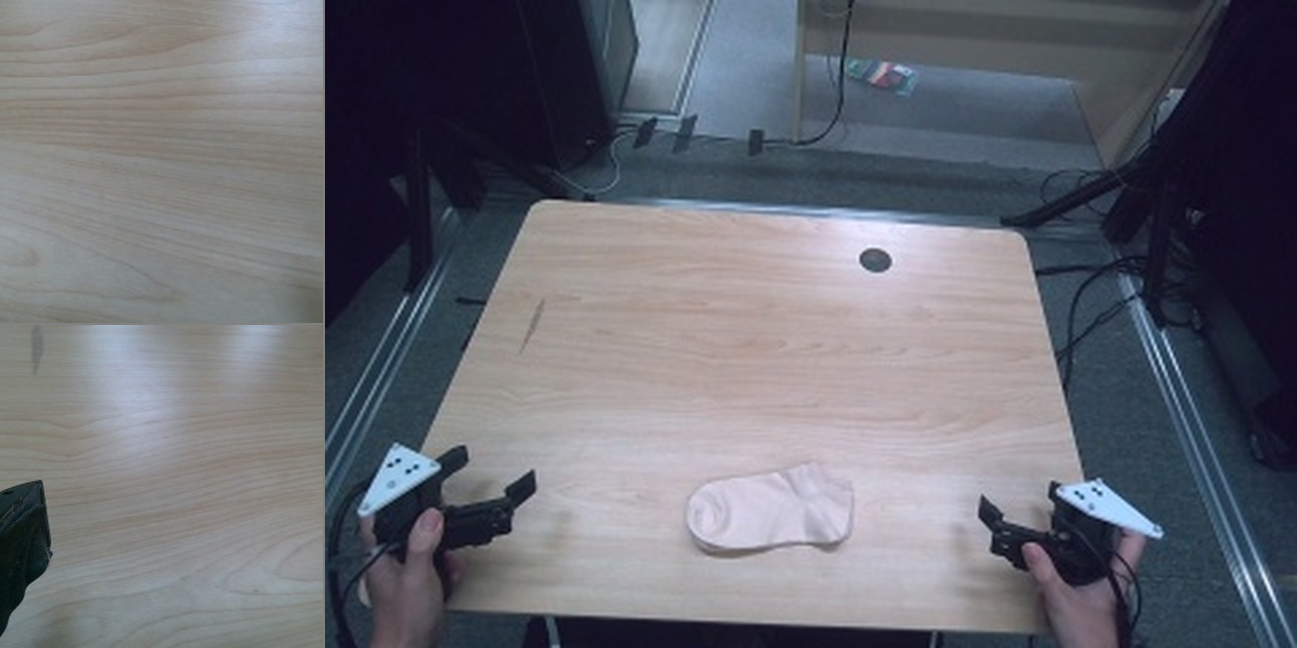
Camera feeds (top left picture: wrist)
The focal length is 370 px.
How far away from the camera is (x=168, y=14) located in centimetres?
19.8

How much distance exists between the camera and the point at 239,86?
163mm

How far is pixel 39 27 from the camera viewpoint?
20.2cm

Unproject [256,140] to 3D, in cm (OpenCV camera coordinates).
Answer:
(3.7, -0.8, 14.6)

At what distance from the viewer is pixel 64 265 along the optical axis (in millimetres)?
122

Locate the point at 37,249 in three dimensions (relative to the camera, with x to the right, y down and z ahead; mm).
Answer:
(-43, 31, 125)

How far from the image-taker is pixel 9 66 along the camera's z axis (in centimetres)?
18.5

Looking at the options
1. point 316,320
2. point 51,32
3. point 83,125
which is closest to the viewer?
point 316,320

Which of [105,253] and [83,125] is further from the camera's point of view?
[83,125]

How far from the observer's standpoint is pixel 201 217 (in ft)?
0.422

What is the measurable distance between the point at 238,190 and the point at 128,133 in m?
0.050

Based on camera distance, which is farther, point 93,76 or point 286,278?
point 93,76

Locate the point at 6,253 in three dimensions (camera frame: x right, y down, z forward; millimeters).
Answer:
(-55, 32, 125)

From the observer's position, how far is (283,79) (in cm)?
16.3

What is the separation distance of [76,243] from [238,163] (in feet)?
0.215

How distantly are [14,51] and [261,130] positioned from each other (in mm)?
136

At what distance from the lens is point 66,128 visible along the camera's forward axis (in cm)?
15.7

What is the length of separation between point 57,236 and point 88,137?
0.045 m

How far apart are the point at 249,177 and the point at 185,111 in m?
0.040

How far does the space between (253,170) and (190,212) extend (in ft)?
0.094

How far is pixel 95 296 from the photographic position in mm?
115

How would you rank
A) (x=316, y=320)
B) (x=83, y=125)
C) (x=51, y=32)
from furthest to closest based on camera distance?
(x=51, y=32) > (x=83, y=125) > (x=316, y=320)

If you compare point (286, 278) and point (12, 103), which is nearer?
point (286, 278)
